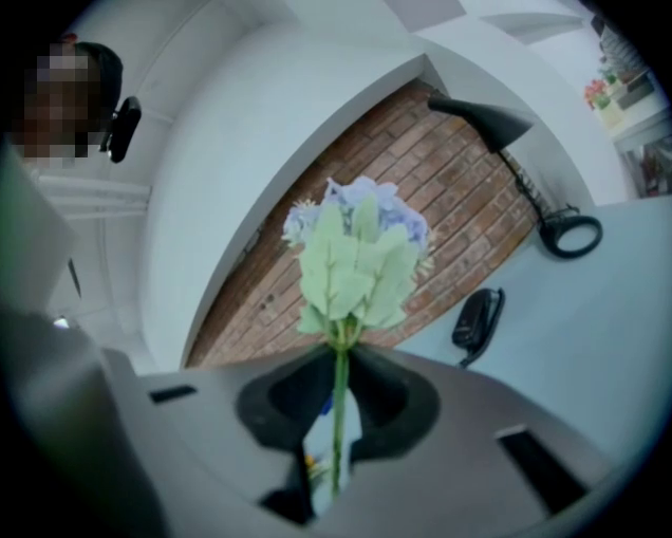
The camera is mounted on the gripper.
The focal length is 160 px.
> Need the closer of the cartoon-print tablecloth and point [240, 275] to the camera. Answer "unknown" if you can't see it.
unknown
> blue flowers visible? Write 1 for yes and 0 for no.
1
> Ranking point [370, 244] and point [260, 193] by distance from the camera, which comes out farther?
Point [260, 193], by depth.
